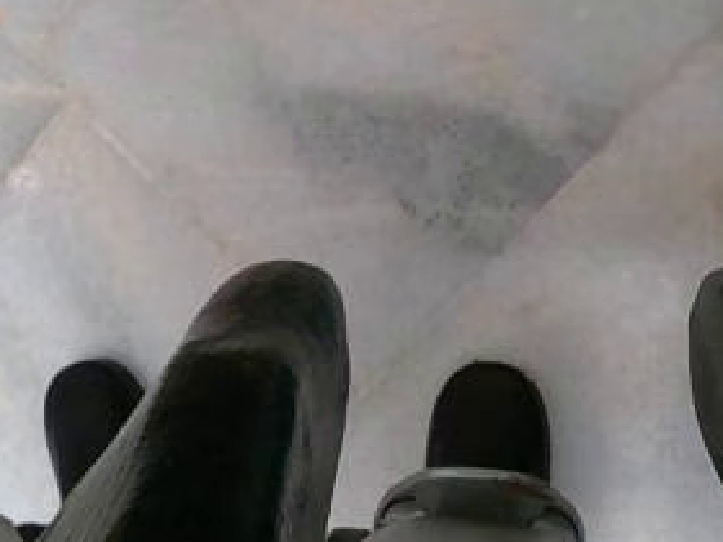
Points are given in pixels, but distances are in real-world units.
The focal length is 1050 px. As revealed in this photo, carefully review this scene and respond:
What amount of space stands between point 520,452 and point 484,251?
0.121 meters

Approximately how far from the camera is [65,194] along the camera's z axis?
0.673 meters

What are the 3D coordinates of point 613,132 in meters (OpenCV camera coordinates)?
(0.150, -0.082, 0.615)

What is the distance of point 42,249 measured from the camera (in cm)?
67.5

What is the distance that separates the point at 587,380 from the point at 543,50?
199 millimetres

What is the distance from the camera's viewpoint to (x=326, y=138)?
2.118 feet

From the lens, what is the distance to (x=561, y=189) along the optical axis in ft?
2.034

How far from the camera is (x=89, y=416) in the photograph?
0.640 meters

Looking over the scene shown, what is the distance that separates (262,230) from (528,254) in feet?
0.538

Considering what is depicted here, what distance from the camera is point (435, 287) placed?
632 mm

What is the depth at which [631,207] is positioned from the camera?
2.008 ft

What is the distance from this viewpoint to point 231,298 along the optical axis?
9.2cm

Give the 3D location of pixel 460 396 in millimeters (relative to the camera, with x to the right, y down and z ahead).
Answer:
(58, 73, 612)

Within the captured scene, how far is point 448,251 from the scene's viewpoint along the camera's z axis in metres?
0.631

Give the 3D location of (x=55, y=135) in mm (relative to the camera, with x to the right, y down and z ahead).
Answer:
(-198, -88, 677)

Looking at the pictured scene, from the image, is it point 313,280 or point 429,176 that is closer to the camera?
point 313,280

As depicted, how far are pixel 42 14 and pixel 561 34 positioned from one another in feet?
1.107

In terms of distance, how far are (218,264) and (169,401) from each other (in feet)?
1.929

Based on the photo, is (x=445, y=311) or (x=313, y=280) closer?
(x=313, y=280)

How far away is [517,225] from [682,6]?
16.3 centimetres
